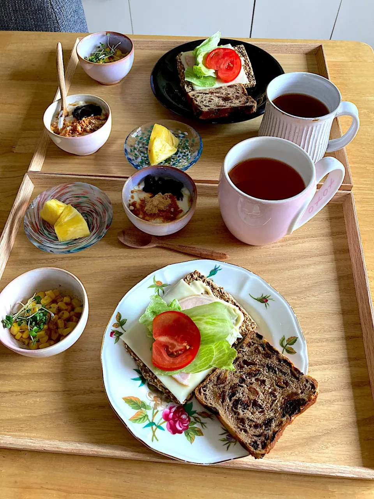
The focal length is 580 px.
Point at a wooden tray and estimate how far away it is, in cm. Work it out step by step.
Pixel: (149, 108)
Edges: (42, 135), (329, 76)
Size in the image = √((329 − 42)² + (135 − 76)²) = 293 px
Actual size ≈ 40.3 cm
Depth = focal length × actual size / size in the image = 580 × 40.3 / 293 = 79.8 cm
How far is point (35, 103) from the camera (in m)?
0.845
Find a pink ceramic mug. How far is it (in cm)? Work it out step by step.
Pixel: (275, 212)
Edges: (222, 216), (339, 161)
Size in the image = √((339 − 222)² + (216 − 161)²) = 129 px
Actual size ≈ 13.6 cm
Depth = focal length × actual size / size in the image = 580 × 13.6 / 129 = 61.1 cm
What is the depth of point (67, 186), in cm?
70.1
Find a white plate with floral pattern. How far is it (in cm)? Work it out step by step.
Pixel: (189, 417)
Edges: (135, 436), (255, 275)
Size in the image = √((255 − 135)² + (436 − 275)²) = 201 px
Actual size ≈ 19.4 cm
Depth = focal length × actual size / size in the image = 580 × 19.4 / 201 = 56.0 cm
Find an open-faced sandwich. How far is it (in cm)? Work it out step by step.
Pixel: (218, 361)
Edges: (149, 305), (291, 422)
Size in the image = √((291 − 149)² + (422 − 305)²) = 184 px
Actual size ≈ 17.5 cm
Depth = focal length × actual size / size in the image = 580 × 17.5 / 184 = 55.2 cm
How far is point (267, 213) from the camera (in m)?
0.594
